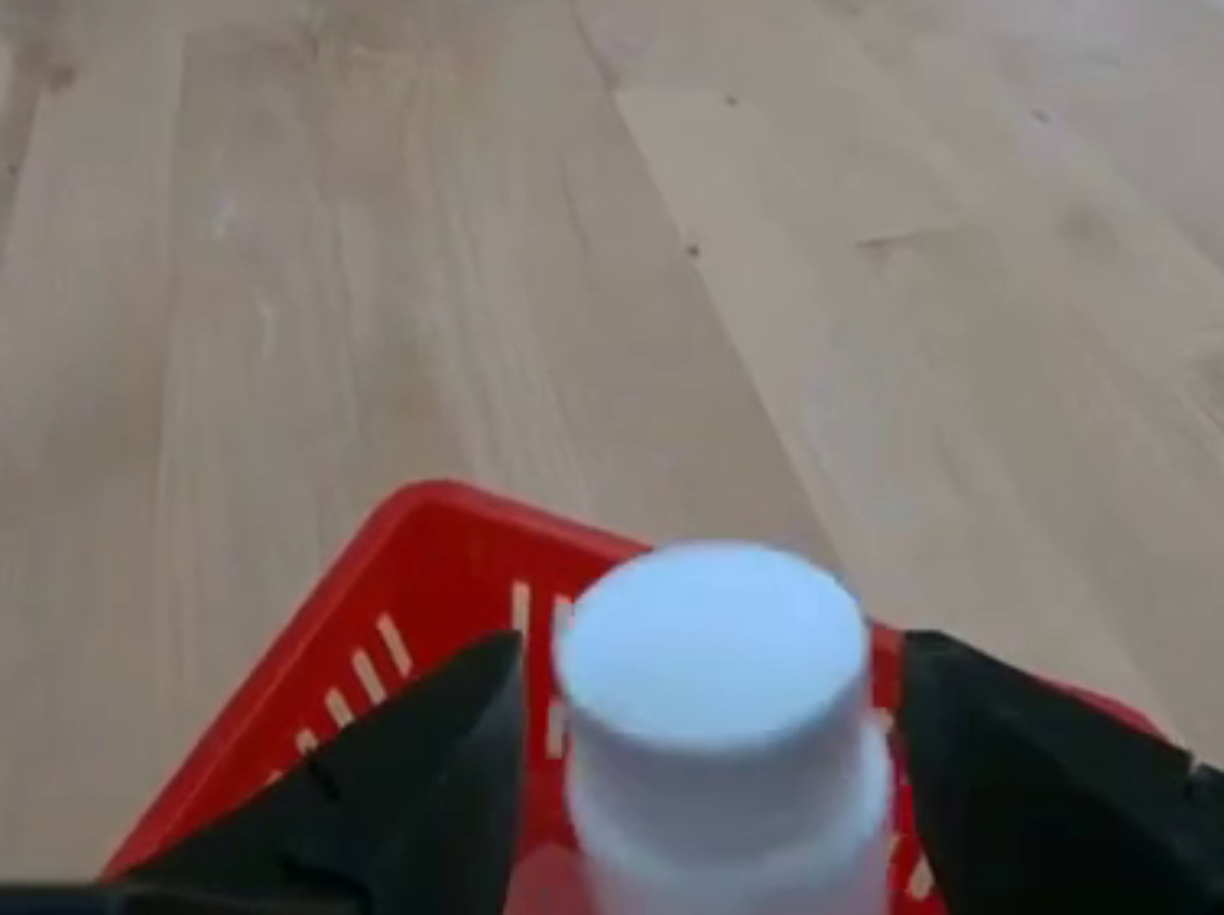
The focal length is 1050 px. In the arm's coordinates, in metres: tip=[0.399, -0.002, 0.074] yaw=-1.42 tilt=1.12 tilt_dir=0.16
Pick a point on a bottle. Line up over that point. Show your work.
Bottle: at (725, 773)
Going straight down, the gripper lands at: (707, 673)
Error right in the image ≈ 0.000 m
Error up in the image ≈ -0.018 m
Image right, in the arm's axes = (cos(yaw), sin(yaw)) = (cos(-1.42), sin(-1.42)) = (0.150, -0.989)
Image up, in the arm's axes = (-sin(yaw), cos(yaw)) = (0.989, 0.150)
Move = error right × image right + error up × image up = 0.000 × (0.150, -0.989) + (-0.018) × (0.989, 0.150) = (-0.018, -0.003) m
Goal = tip + move = (0.399, -0.002) + (-0.018, -0.003) = (0.381, -0.005) m
Distance to move = √((-0.018)² + (-0.003)²) = 0.018 m
Lined up before moving (within 0.02 m)? 0.018 < 0.02, so yes
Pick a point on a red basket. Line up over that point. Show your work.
Red basket: at (459, 566)
Going straight down, the gripper lands at: (707, 673)
Error right in the image ≈ -0.034 m
Error up in the image ≈ 0.043 m
Image right, in the arm's axes = (cos(yaw), sin(yaw)) = (cos(-1.42), sin(-1.42)) = (0.150, -0.989)
Image up, in the arm's axes = (-sin(yaw), cos(yaw)) = (0.989, 0.150)
Move = error right × image right + error up × image up = -0.034 × (0.150, -0.989) + 0.043 × (0.989, 0.150) = (0.037, 0.040) m
Goal = tip + move = (0.399, -0.002) + (0.037, 0.040) = (0.436, 0.038) m
Distance to move = √(0.037² + 0.040²) = 0.054 m
Lined up before moving (within 0.02 m)? 0.054 ≥ 0.02, so no
